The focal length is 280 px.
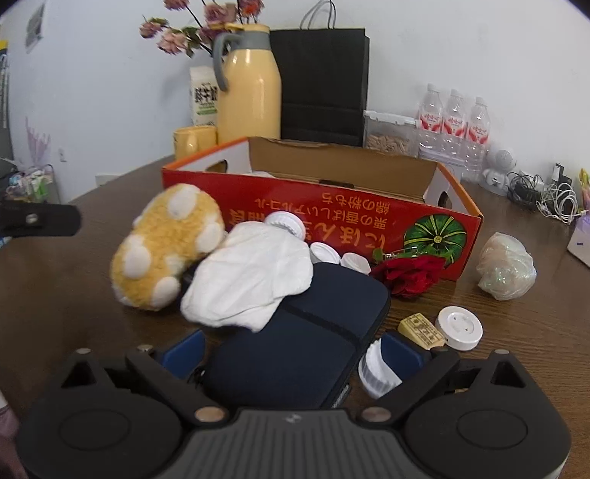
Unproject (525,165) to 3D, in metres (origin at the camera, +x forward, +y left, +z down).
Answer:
(0.563, -0.624, -0.218)

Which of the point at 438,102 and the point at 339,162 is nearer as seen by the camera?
the point at 339,162

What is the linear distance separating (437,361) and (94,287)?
0.905 feet

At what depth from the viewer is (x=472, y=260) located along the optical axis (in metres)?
0.284

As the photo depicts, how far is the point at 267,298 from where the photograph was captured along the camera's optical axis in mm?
166

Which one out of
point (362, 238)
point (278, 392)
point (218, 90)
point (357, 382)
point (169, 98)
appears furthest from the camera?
point (169, 98)

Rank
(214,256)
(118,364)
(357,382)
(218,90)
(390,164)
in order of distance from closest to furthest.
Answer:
(118,364)
(357,382)
(214,256)
(390,164)
(218,90)

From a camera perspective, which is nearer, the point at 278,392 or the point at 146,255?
the point at 278,392

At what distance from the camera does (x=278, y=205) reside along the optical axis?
263 millimetres

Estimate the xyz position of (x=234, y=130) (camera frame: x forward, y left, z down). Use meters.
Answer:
(0.552, 0.125, -0.228)

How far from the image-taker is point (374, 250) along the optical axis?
0.256 metres

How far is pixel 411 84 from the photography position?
0.602 m

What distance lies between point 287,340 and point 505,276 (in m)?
0.202

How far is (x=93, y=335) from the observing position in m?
0.169

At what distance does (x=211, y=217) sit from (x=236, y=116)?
42.4cm

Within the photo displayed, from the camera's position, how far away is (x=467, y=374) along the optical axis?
0.071 metres

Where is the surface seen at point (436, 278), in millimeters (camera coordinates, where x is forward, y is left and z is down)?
(210, -116, 30)

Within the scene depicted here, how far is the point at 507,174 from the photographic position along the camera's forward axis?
56.1 cm

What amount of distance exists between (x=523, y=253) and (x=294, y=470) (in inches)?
10.47

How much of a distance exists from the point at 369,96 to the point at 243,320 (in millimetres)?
694

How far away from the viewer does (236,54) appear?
1.597ft

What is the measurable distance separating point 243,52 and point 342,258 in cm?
49.0

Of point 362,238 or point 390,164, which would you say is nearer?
point 362,238
